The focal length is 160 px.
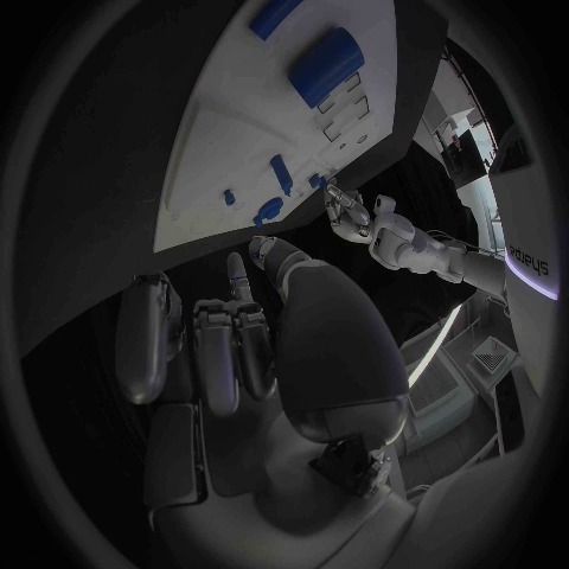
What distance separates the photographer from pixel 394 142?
32.4 cm

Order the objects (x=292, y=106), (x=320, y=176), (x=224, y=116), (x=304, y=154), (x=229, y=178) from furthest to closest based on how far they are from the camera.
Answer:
(x=320, y=176) → (x=304, y=154) → (x=229, y=178) → (x=292, y=106) → (x=224, y=116)

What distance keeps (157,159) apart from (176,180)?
2.7 centimetres

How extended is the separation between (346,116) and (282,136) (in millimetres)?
89

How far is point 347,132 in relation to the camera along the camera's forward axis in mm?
201

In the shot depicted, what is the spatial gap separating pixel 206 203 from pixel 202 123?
100 millimetres

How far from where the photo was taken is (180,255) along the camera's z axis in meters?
0.304

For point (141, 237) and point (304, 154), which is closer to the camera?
point (141, 237)

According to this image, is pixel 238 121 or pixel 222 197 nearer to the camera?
pixel 238 121

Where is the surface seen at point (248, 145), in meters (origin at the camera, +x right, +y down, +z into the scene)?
(-0.033, -0.114, 0.138)

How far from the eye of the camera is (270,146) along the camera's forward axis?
0.513ft

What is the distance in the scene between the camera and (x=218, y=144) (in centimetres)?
11.6

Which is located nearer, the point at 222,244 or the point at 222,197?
the point at 222,197

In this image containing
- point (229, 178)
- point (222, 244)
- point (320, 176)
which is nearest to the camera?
point (229, 178)

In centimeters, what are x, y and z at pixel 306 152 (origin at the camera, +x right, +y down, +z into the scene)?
(4.2, -17.0, 22.2)

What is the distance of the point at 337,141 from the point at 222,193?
20.1 cm

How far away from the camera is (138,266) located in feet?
0.705

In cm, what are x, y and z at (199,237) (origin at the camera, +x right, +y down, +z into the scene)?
(-15.7, -7.2, 28.3)

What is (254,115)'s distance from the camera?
0.119 meters

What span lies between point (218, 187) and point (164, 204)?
0.225 feet

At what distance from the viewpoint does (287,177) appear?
181mm

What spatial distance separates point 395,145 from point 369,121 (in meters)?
0.277

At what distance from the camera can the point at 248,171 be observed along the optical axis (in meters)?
0.177
